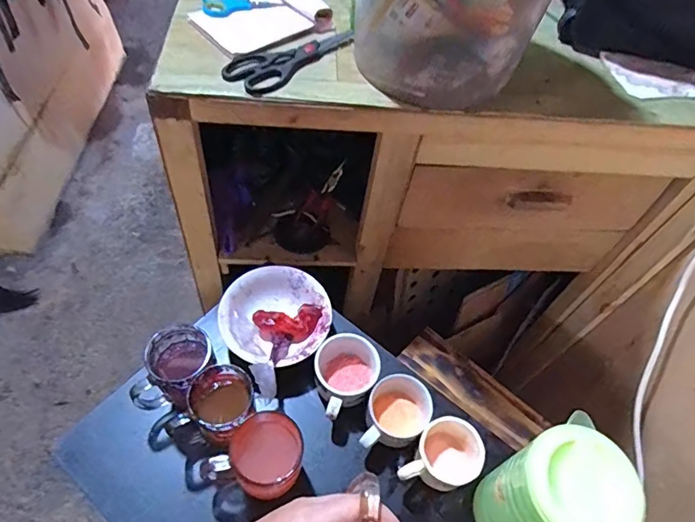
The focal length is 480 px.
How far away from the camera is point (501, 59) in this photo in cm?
55.2

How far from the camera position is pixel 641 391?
786mm

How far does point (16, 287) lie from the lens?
1.438 m

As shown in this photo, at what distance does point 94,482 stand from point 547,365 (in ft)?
2.988

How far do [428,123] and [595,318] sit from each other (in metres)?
0.580

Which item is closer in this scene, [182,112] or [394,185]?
[182,112]

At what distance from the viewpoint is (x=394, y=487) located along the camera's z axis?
2.019 feet

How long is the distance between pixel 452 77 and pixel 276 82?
0.211 meters

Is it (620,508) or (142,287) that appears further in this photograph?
(142,287)

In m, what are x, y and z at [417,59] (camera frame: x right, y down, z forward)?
(0.080, -0.230, 0.548)

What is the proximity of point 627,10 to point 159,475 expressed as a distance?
0.864m

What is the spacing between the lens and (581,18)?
68.4 centimetres

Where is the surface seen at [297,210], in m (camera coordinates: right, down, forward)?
(-0.089, -0.089, 0.849)

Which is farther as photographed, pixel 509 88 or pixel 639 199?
pixel 639 199

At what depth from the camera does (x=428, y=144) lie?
2.099 ft

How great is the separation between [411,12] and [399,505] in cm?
58.0

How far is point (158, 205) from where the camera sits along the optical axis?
167.7 centimetres

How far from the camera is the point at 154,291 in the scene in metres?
1.489

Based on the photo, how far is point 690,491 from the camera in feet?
2.385

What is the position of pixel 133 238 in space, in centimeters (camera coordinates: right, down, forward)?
(-71.6, -7.7, 160.7)

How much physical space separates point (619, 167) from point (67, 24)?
1.693 metres

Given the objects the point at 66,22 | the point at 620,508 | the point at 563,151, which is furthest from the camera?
the point at 66,22

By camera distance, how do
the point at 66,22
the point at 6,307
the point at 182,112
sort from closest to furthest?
1. the point at 182,112
2. the point at 6,307
3. the point at 66,22
